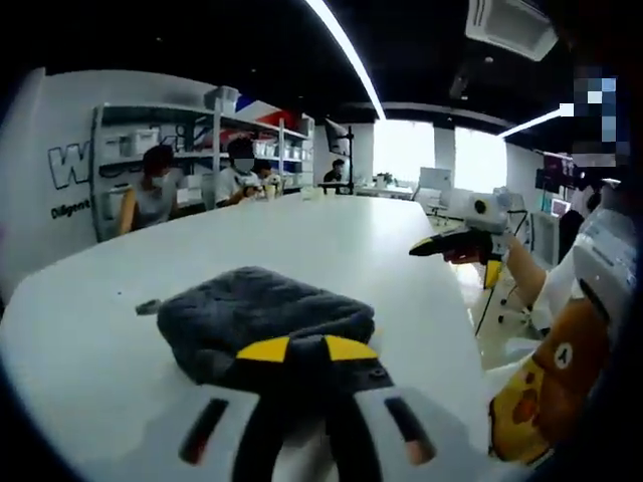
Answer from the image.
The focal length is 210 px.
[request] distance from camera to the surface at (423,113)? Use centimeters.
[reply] 472.3 cm
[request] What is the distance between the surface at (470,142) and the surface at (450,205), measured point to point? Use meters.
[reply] 2.008 m
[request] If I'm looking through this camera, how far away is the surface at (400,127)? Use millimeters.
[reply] 5231 mm
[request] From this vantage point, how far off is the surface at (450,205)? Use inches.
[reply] 194.2 in
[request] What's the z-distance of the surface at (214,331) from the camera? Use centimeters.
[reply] 14.9 cm
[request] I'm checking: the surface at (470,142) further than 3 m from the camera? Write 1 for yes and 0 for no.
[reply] 1
